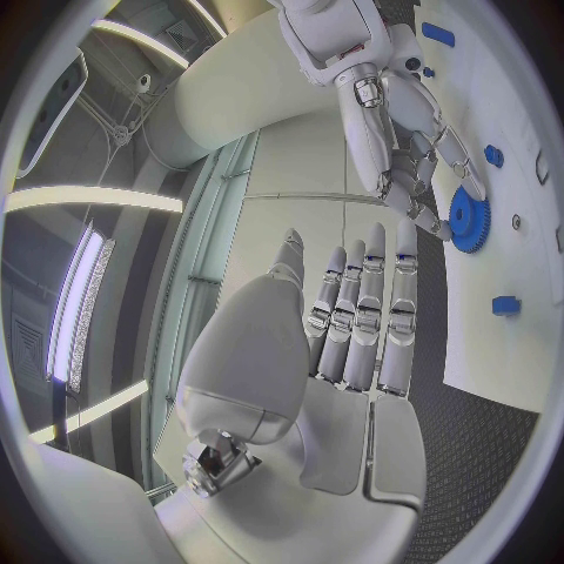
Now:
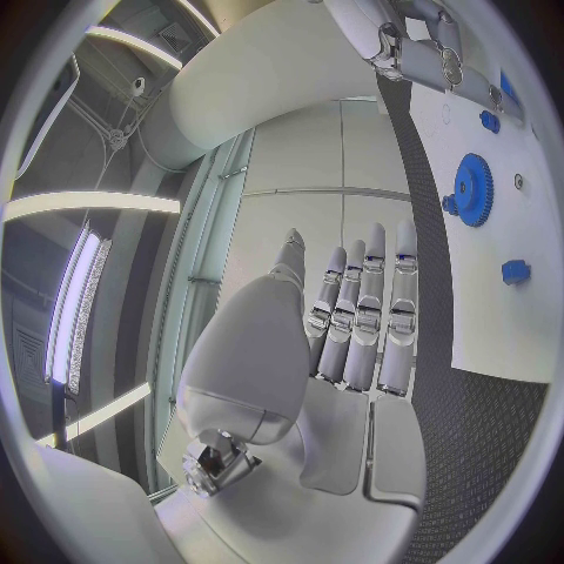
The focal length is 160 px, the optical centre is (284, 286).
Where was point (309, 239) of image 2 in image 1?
[308, 240]
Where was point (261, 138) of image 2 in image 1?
[265, 141]
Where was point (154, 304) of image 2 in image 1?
[154, 302]
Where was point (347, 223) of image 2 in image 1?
[347, 230]
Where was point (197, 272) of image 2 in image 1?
[198, 271]
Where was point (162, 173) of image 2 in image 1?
[165, 171]
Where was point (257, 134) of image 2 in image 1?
[261, 137]
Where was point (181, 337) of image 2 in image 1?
[180, 336]
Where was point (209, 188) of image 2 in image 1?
[212, 188]
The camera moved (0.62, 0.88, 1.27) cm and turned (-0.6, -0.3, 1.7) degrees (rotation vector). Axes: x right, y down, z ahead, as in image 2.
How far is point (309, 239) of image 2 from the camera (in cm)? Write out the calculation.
Match in image 1: (308, 240)
Lens distortion: too large to triangulate
Estimated depth ≈ 100.3 cm
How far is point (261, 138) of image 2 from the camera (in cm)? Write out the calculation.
Match in image 1: (265, 141)
Lens distortion: too large to triangulate
Estimated depth ≈ 130.0 cm
